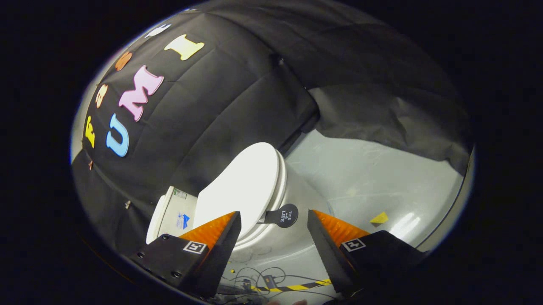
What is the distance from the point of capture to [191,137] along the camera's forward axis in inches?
30.48

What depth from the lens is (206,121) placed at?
2.527 feet

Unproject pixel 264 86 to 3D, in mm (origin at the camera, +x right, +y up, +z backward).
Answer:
(-72, 518, -799)

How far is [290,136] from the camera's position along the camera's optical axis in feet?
3.647

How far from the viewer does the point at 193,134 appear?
77.0cm

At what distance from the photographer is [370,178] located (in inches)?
22.90

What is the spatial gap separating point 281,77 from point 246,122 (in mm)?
447

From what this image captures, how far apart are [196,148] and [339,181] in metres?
0.944

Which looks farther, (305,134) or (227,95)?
(305,134)

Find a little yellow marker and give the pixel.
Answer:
[379,218]

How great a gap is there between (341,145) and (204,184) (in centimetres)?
110.3

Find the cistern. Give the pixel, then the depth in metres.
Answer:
[172,213], 0.382 metres

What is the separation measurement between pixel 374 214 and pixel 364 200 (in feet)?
0.363

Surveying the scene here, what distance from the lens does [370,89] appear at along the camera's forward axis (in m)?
0.494

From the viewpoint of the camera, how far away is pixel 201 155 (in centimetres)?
86.6

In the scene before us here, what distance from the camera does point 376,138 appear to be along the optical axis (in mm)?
670

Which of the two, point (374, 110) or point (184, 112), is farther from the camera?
point (184, 112)

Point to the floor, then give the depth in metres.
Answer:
[373,178], 0.566 metres

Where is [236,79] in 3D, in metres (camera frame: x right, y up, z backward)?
(-0.240, 0.536, -0.705)

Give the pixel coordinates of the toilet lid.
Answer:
(241, 190)

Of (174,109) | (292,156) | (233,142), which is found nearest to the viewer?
(174,109)
